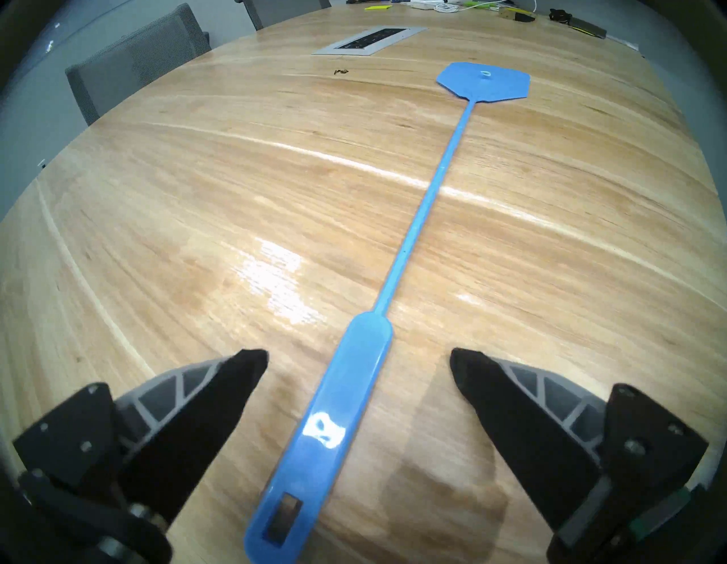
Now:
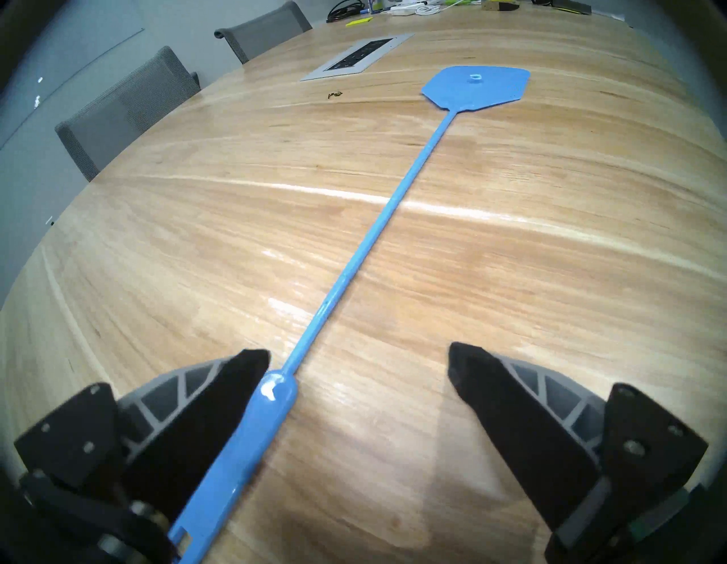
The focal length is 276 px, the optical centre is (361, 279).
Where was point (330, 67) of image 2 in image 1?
[341, 46]
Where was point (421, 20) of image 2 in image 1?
[437, 17]
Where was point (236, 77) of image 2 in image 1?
[249, 42]
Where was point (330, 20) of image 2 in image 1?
[350, 1]
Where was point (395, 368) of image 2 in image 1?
[355, 299]
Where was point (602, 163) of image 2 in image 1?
[567, 165]
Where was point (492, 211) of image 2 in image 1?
[460, 189]
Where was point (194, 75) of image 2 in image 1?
[206, 35]
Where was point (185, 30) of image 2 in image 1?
out of view
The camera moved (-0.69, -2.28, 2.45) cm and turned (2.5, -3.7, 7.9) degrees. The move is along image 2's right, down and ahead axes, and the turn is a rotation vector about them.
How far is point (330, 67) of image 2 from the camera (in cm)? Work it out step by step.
In image 1: (341, 46)
Lens distortion: too large to triangulate
Depth by eye ≈ 44.1 cm
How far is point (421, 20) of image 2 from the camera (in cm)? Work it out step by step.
In image 1: (437, 17)
Lens distortion: too large to triangulate
Depth by eye ≈ 58.4 cm
